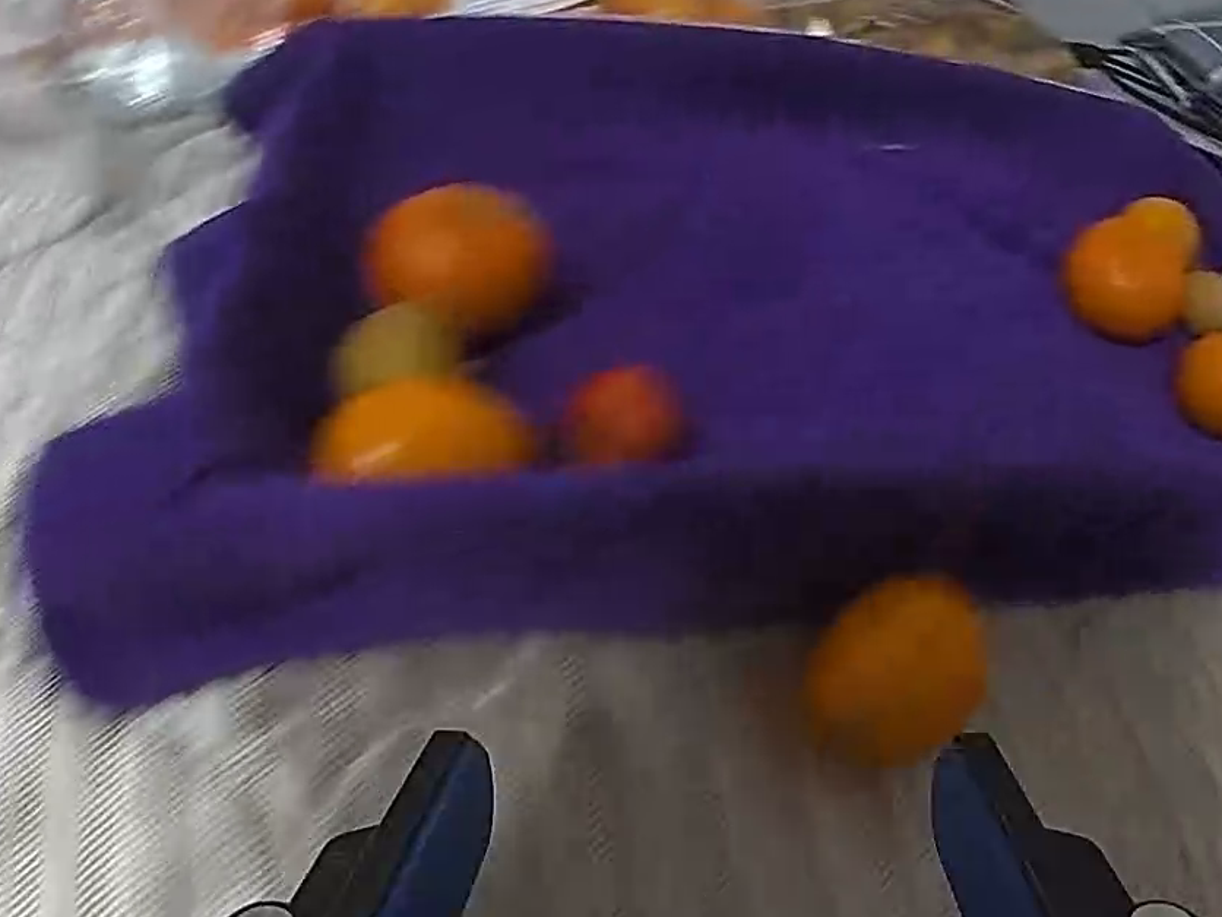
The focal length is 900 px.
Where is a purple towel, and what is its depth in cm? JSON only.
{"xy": [804, 266], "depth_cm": 25.0}
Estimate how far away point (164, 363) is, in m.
0.192
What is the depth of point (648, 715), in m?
0.163
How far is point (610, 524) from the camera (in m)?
0.149
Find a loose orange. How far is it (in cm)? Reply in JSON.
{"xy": [899, 669], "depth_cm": 15.0}
